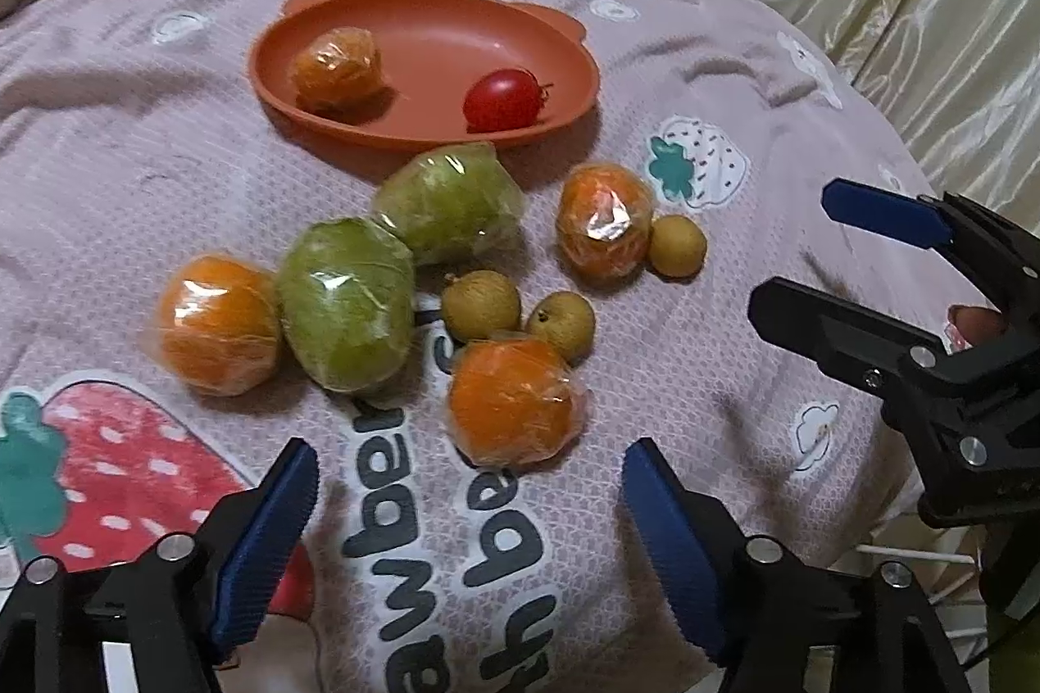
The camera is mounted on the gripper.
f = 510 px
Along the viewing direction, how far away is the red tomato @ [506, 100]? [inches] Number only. 7.5
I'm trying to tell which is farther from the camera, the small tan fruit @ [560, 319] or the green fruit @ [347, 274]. small tan fruit
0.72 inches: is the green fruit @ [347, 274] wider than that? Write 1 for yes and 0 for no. 1
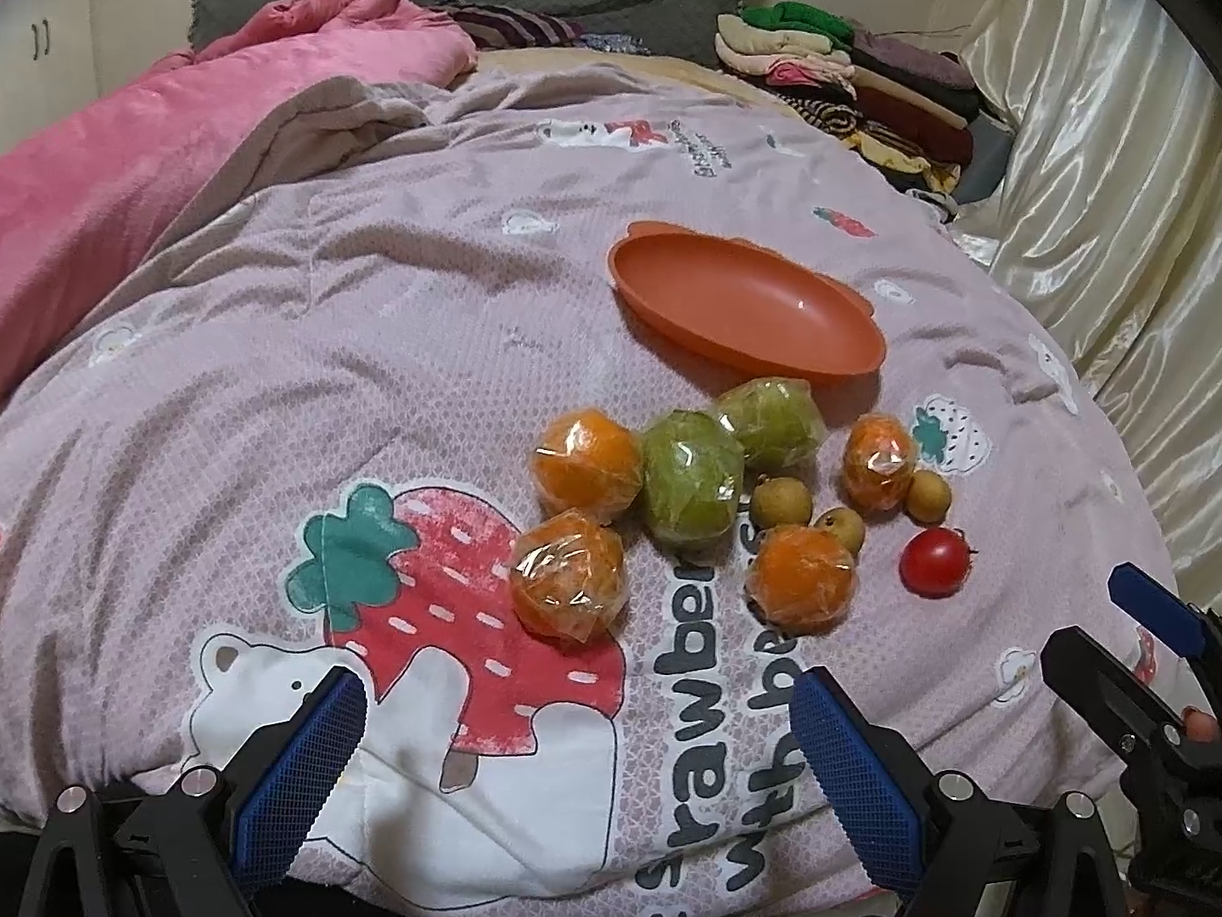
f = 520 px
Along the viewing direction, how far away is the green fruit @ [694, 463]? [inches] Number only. 6.9
